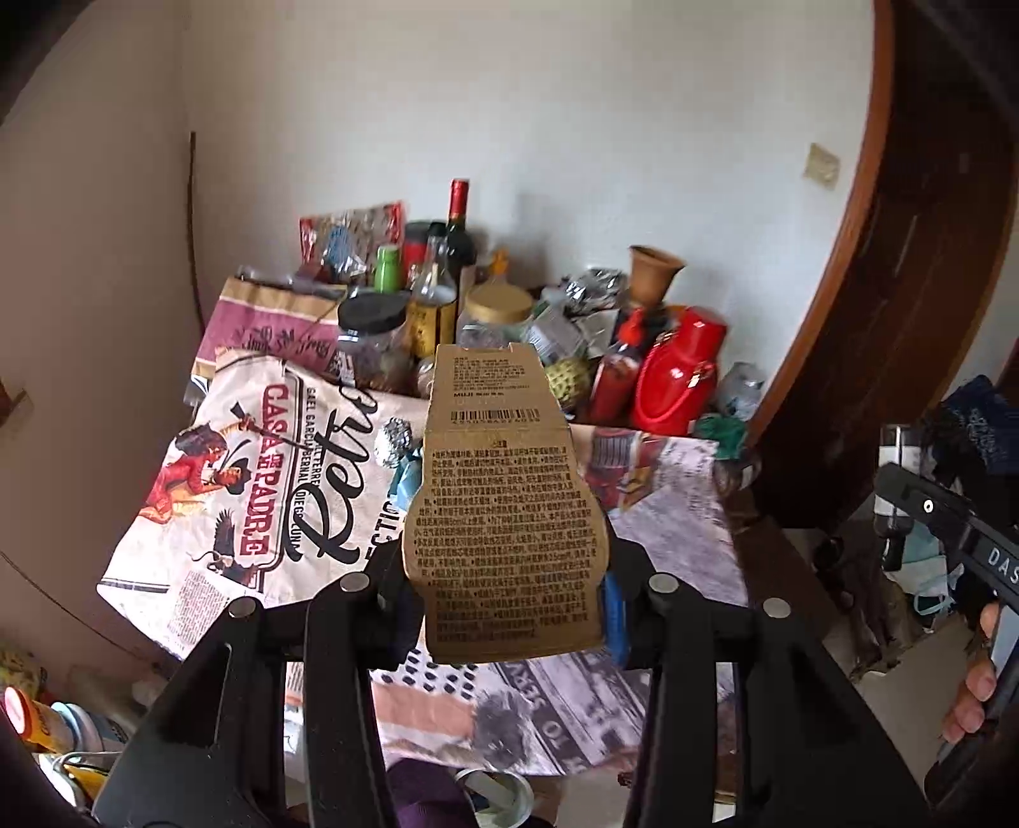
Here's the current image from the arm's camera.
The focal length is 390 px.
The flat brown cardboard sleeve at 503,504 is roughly 5 cm across.
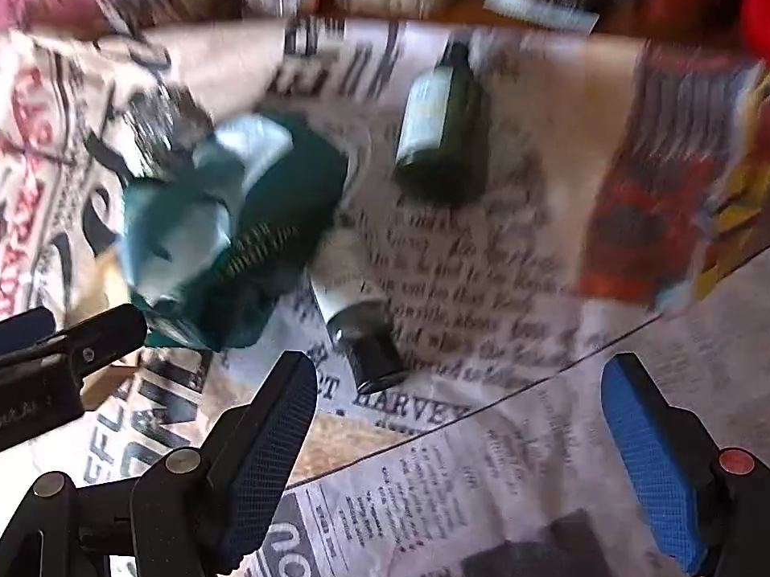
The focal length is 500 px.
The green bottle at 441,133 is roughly 4 cm across.
